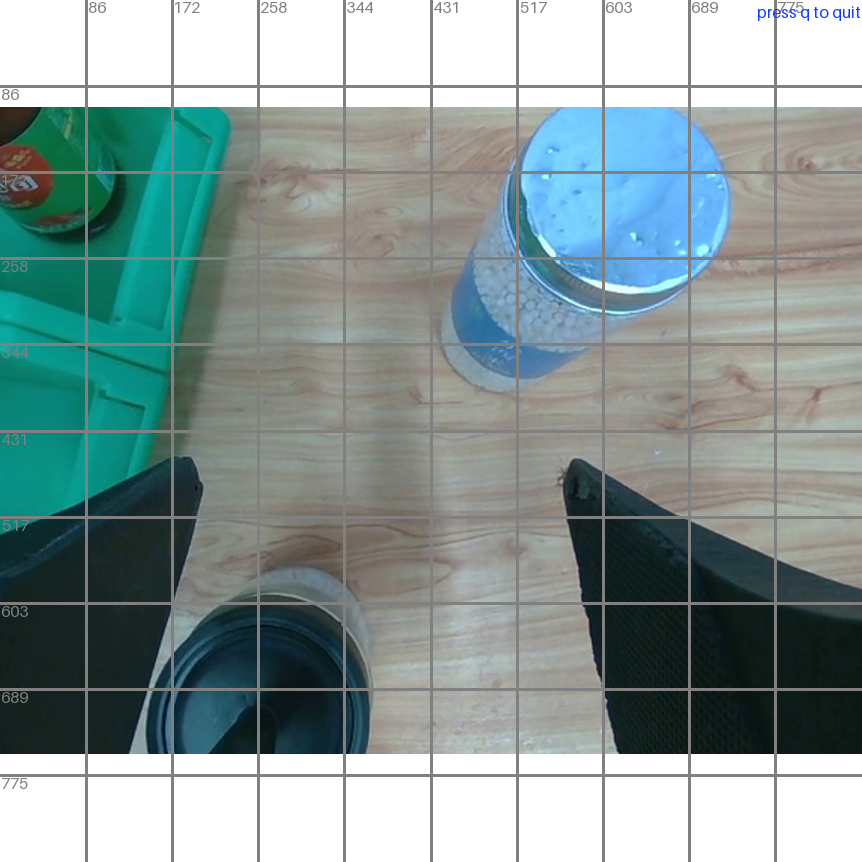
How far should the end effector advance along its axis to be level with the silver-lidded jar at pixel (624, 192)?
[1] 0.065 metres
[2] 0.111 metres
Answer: 1
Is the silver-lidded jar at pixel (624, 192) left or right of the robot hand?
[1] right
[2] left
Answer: 1
